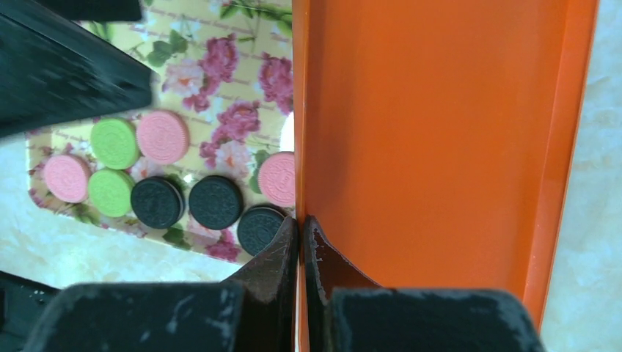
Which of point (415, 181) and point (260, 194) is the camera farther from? Point (260, 194) sits farther back.
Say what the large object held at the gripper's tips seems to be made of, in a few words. Smooth, shiny plastic
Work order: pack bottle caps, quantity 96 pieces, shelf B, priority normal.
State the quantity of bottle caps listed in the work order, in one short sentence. The work order lists 96 pieces.
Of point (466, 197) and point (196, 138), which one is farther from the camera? Point (196, 138), by depth.
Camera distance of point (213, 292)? Depth: 33 mm.
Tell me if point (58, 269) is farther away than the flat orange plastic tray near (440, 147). yes
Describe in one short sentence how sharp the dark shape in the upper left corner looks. The dark shape in the upper left corner is blurry and out of focus.
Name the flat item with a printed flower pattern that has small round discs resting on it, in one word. Tray
